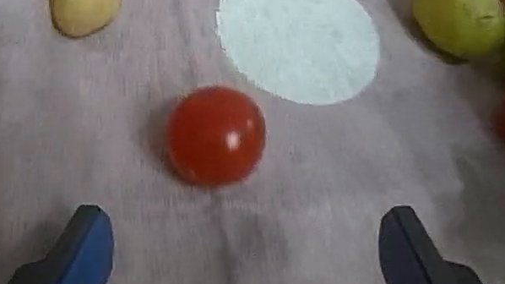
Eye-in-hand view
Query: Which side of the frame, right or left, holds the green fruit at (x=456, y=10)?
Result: right
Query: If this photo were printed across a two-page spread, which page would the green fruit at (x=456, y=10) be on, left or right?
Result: right
